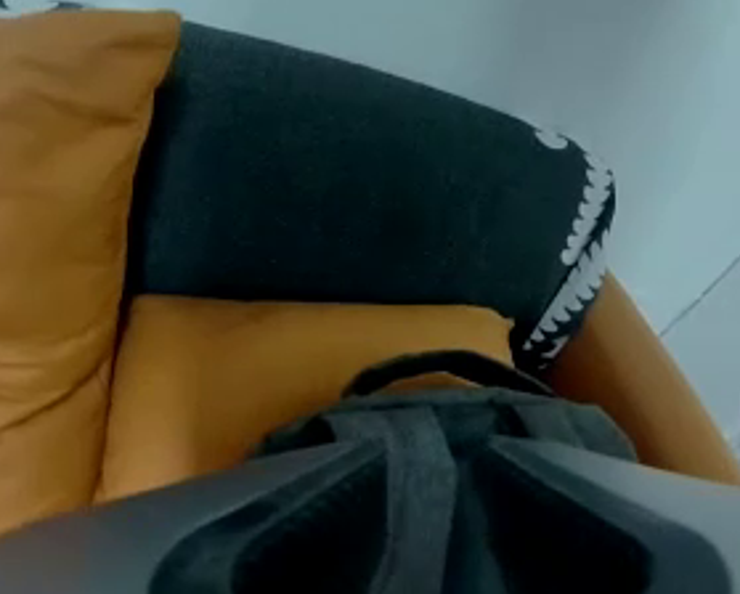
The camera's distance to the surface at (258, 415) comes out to 26.4 centimeters.
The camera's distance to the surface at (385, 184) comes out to 31.7 centimeters.
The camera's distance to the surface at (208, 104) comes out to 26.1 centimeters.
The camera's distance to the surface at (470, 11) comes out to 28.1 centimeters.
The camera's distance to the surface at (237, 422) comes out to 25.9 centimeters.
